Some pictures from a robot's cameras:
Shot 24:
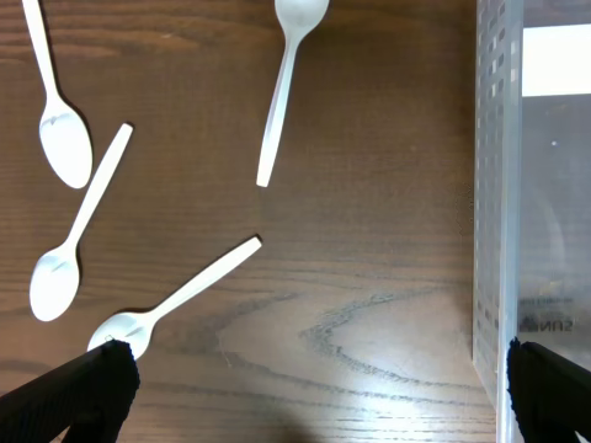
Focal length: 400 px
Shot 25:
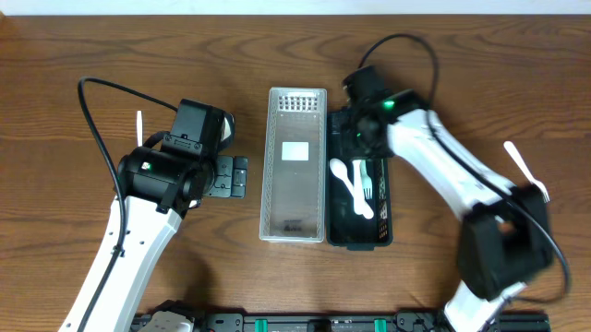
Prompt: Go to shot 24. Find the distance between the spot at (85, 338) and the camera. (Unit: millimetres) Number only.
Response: 320

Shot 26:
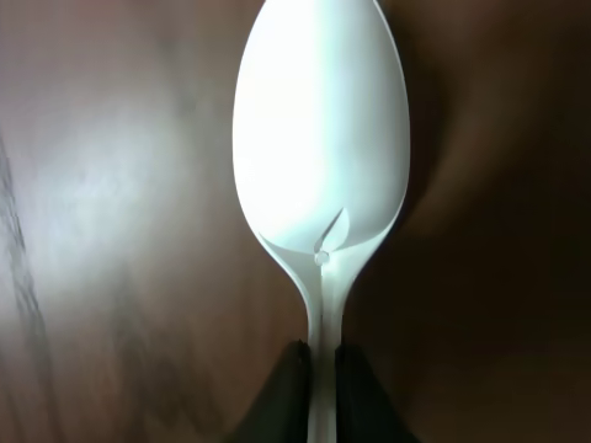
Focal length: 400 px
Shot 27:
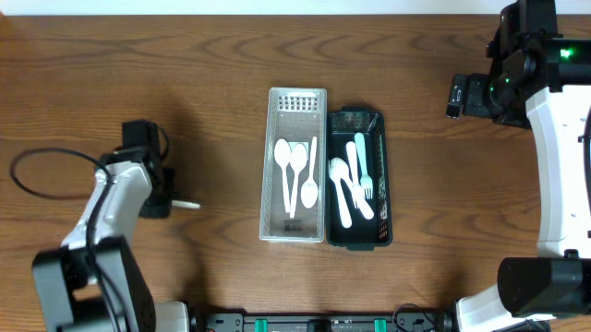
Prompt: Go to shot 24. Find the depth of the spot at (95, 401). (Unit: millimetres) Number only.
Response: 84

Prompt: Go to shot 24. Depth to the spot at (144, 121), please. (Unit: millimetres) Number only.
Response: 300

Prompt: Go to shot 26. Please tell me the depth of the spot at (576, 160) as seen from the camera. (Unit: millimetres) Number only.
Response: 126

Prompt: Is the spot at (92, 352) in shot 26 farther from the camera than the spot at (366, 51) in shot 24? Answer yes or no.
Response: No

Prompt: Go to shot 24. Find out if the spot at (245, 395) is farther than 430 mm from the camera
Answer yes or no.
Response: No

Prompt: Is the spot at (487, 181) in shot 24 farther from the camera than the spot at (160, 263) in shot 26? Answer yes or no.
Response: Yes

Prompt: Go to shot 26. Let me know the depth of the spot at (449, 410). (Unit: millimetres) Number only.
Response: 150

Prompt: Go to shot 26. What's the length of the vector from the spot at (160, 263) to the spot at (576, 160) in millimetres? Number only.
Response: 142

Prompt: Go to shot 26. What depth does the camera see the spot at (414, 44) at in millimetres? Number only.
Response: 119

